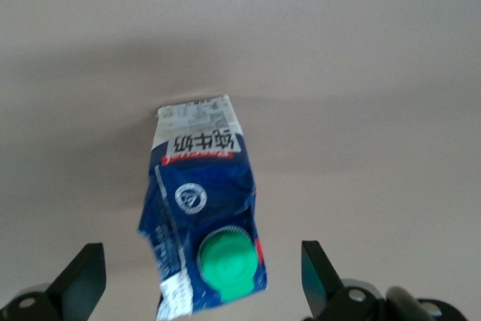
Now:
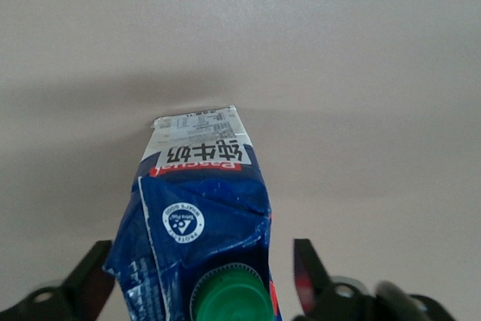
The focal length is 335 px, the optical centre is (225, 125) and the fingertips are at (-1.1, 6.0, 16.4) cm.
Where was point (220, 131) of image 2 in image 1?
[215, 120]
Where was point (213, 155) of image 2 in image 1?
[211, 145]
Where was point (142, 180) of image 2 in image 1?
[159, 169]
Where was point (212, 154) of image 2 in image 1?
[210, 144]
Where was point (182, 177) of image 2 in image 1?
[188, 164]
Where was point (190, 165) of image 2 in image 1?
[193, 154]
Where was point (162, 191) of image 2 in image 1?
[174, 175]
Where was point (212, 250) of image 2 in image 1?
[213, 218]
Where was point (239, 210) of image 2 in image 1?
[231, 188]
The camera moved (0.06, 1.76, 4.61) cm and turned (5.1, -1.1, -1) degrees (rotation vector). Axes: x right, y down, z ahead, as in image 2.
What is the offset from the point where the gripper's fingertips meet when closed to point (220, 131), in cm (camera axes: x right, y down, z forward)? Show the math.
In image 1: (215, 120)
Lens distortion: small
With the camera's turn undone = (215, 120) rotated by (-5.1, 1.1, 1) degrees = (221, 150)
Parallax in y = 150 - 131 = 19 px
Pixels from centre = 150 - 125 = 25 px
Depth = (focal length * move down - pixels from centre * move ahead) / parallax = (335 * 1.76 - 25 * 4.61) / 19 = (589.6 - 115.25) / 19 = 474.35 / 19 = 25.0 cm
Right of the camera = (x - centre x) * depth / focal length = (220 - 225) * 25.0 / 335 = -0.4 cm
Down from the camera = (y - centre y) * depth / focal length = (131 - 125) * 25.0 / 335 = 0.4 cm
Offset = (right, down, depth) - fingertips = (-0.4, 0.4, 25.0) - (-1.1, 6.0, 16.4) = (0.7, -5.6, 8.6) cm
Would closing now pinch that exact spot? no
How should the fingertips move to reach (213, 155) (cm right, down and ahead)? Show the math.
In image 1: (211, 145)
Lens distortion: small
With the camera's turn undone = (211, 145) rotated by (-5.1, 1.1, 1) degrees = (217, 175)
Parallax in y = 175 - 155 = 20 px
Pixels from centre = 175 - 125 = 50 px
Depth = (focal length * move down - pixels from centre * move ahead) / parallax = (335 * 1.76 - 50 * 4.61) / 20 = (589.6 - 230.5) / 20 = 359.1 / 20 = 18.0 cm
Right of the camera = (x - centre x) * depth / focal length = (213 - 225) * 18.0 / 335 = -0.6 cm
Down from the camera = (y - centre y) * depth / focal length = (155 - 125) * 18.0 / 335 = 1.6 cm
Offset = (right, down, depth) - fingertips = (-0.6, 1.6, 18.0) - (-1.1, 6.0, 16.4) = (0.5, -4.4, 1.6) cm
Would closing now pinch that exact spot? no
